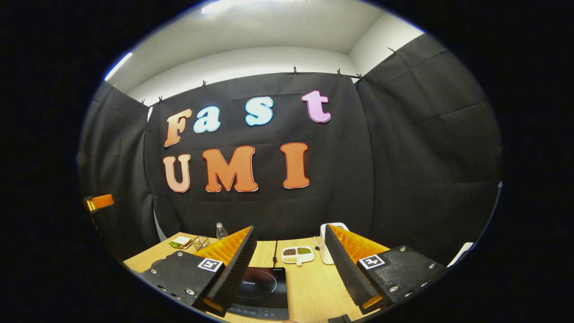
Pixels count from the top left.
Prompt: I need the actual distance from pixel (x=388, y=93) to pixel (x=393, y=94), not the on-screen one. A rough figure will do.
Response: 6 cm

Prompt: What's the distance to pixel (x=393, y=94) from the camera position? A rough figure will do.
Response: 68 cm

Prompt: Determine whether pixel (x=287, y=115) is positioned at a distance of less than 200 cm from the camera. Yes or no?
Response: yes

